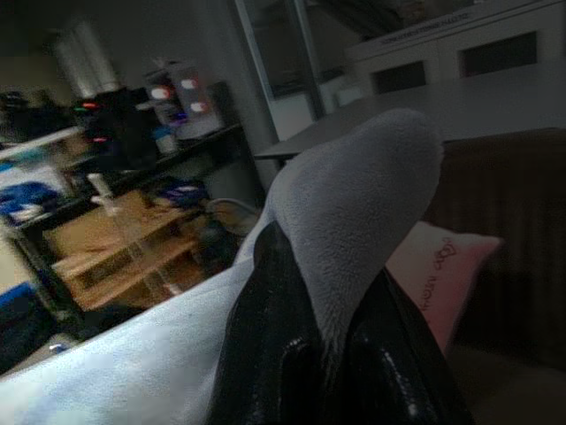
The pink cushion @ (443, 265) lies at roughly 22 inches from the camera.
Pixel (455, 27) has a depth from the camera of 49 inches.
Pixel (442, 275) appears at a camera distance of 22 inches.
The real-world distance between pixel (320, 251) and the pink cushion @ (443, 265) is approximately 22 inches.
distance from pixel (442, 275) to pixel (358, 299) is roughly 21 inches
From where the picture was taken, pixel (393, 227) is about 3 inches away.
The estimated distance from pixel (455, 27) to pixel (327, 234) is 57 inches.
